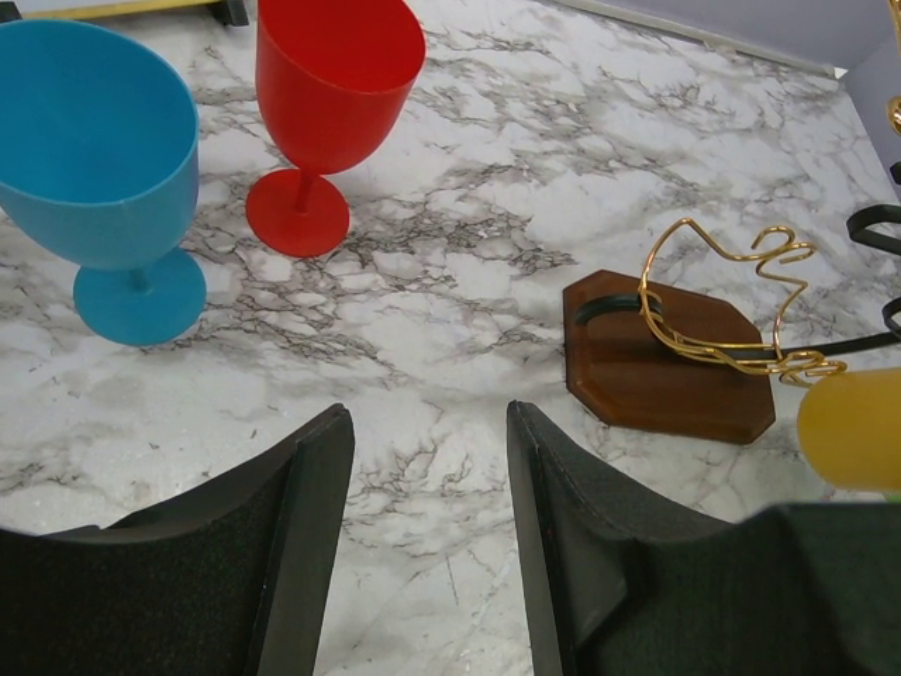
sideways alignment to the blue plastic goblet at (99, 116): Left: 15cm
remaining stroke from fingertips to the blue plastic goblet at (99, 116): 16cm
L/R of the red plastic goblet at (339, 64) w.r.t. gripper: Left
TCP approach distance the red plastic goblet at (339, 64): 24cm
